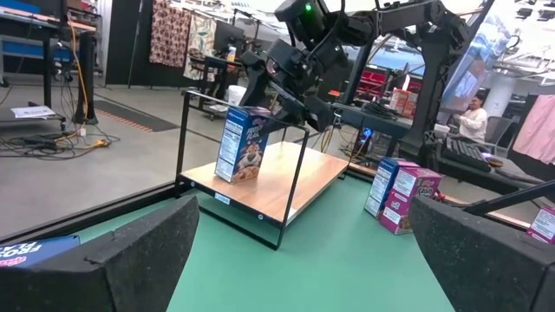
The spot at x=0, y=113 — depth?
approx. 2.40 m
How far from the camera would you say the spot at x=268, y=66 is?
approx. 0.45 m
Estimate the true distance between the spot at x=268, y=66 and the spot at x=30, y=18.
approx. 3.02 m
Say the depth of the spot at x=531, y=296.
approx. 0.06 m
